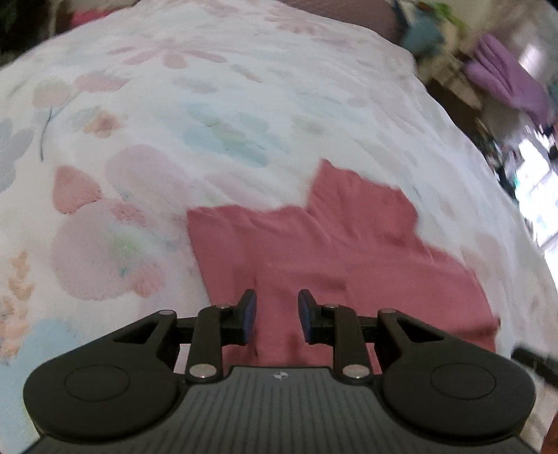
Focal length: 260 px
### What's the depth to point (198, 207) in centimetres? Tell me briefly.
The camera is 22.1 centimetres from point (198, 207).

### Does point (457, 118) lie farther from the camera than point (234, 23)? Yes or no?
yes

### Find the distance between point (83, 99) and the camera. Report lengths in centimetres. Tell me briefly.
Point (83, 99) sits about 27.9 centimetres away.

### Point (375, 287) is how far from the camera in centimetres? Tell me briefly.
25.1 centimetres.

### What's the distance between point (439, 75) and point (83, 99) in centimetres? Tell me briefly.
Straight line: 189.2 centimetres.

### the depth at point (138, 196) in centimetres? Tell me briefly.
That's 20.4 centimetres.

